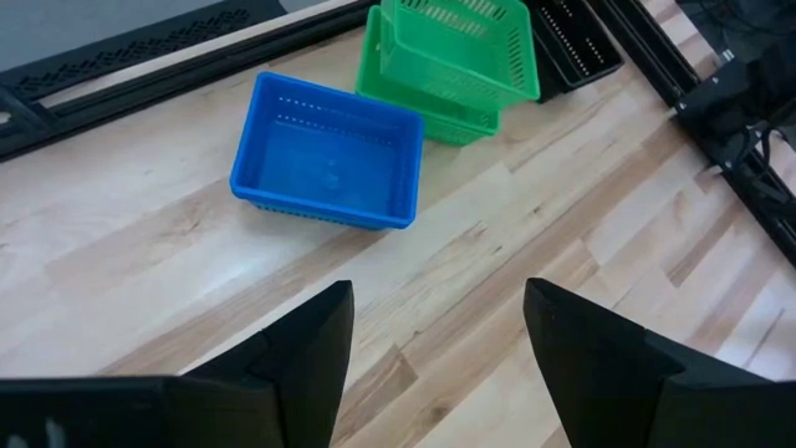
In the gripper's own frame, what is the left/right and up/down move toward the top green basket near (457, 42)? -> right by 5.0 cm, up by 9.7 cm
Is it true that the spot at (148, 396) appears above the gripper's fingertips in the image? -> no
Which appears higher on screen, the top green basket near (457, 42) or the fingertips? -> the top green basket near (457, 42)
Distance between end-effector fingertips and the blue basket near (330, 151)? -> 32.9 cm
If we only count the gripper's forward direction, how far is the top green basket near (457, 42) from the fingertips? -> 39.5 cm
